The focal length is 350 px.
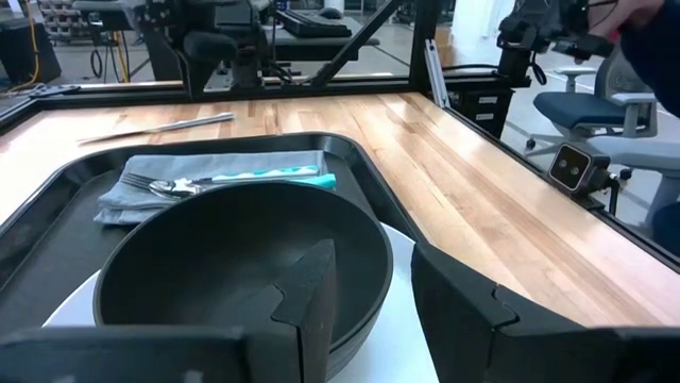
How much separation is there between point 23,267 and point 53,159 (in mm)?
219

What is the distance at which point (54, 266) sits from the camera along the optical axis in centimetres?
30.1

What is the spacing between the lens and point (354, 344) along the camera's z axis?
0.167 meters

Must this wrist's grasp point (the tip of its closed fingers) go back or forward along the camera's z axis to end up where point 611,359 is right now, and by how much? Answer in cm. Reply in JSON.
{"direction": "back", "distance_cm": 7.3}

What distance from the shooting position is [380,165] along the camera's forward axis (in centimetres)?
45.7

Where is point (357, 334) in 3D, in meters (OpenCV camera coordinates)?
(0.007, 0.065, 0.159)

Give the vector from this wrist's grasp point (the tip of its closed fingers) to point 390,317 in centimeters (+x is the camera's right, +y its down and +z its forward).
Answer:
(2.4, 6.9, 13.8)

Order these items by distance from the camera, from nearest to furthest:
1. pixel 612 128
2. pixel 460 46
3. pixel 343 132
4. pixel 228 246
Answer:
pixel 228 246, pixel 343 132, pixel 612 128, pixel 460 46

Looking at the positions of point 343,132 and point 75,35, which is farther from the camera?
point 75,35

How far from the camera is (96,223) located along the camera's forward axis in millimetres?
352

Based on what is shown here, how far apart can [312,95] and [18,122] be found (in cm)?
49.5

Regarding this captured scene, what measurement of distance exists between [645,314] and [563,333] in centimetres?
30.8

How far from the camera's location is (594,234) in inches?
13.37

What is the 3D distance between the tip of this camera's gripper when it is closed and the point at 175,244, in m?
0.171

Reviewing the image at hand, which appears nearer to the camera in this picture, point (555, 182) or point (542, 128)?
point (555, 182)

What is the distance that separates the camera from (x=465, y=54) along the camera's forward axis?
11.481 ft

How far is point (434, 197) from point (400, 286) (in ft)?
0.496

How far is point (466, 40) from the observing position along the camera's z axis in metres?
3.528

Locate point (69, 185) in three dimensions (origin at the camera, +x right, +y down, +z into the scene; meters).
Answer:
(-0.324, -0.011, 0.404)

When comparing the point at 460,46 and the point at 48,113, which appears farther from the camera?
the point at 460,46

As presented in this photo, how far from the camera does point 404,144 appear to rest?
514mm

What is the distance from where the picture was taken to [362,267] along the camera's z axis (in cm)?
22.5

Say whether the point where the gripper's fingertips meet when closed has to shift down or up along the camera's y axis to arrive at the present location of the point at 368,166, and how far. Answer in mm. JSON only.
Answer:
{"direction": "up", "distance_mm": 54}

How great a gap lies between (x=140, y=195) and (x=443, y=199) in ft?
1.066

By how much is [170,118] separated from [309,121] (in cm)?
23.7

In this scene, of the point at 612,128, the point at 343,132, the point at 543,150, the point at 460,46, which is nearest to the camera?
the point at 343,132

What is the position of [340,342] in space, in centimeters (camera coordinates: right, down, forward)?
(-0.1, 6.5, 15.2)
